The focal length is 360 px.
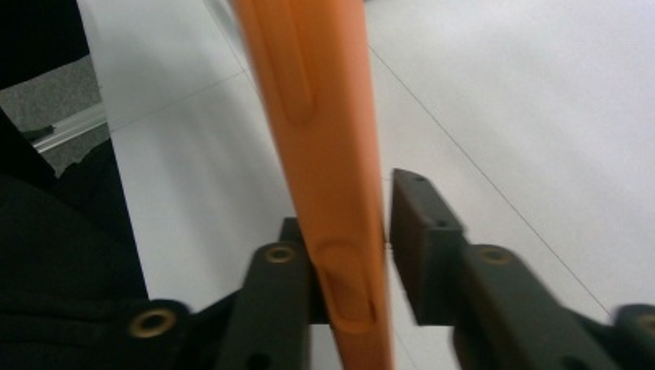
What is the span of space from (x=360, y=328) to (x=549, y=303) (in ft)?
0.128

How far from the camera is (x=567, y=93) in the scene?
22.8 centimetres

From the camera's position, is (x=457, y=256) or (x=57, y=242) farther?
(x=57, y=242)

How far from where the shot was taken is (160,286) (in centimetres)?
19.9

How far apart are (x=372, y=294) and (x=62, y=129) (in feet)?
4.373

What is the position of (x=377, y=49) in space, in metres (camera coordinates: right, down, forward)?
(0.038, -0.102, 0.266)

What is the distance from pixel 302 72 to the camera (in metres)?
0.050

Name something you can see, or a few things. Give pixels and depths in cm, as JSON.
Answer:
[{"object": "case", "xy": [321, 134], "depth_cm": 5.6}]

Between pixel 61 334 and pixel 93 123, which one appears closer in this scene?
pixel 61 334

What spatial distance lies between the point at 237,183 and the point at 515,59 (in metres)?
0.211

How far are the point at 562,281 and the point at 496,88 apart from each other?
5.07 inches

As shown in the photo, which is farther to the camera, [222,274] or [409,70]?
[409,70]

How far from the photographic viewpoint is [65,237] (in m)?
0.222

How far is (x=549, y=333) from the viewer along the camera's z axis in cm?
5.2

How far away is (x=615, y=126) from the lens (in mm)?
213

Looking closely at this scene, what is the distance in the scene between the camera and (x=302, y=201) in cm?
6.4

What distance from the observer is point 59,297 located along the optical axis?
0.189 metres

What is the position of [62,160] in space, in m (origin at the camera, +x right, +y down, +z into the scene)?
(-0.781, -0.072, 1.046)
